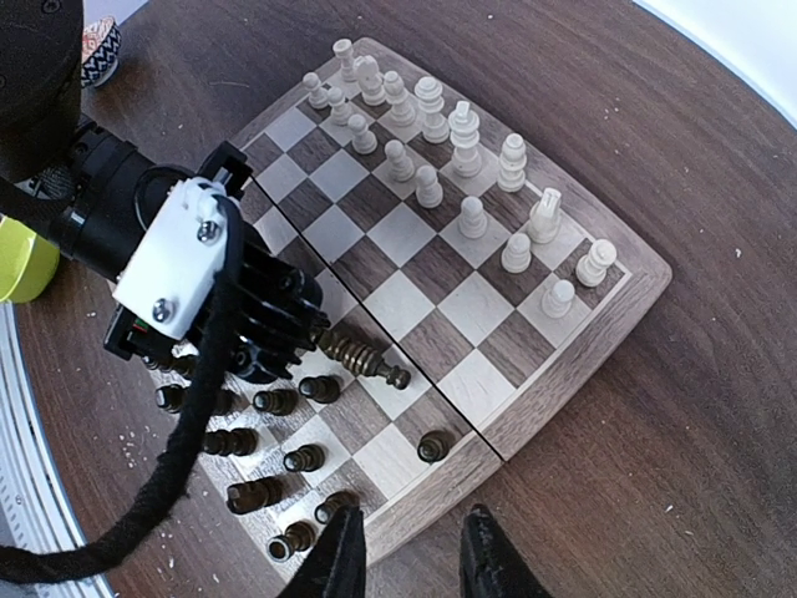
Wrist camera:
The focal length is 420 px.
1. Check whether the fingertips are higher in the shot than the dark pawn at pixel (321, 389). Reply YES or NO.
NO
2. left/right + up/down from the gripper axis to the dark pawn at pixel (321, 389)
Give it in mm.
Left 43 mm, down 39 mm
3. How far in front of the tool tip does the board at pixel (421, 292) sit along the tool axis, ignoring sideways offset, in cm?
15.0 cm
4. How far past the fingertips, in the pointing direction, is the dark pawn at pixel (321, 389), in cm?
10.8 cm
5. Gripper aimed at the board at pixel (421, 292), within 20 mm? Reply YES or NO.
YES
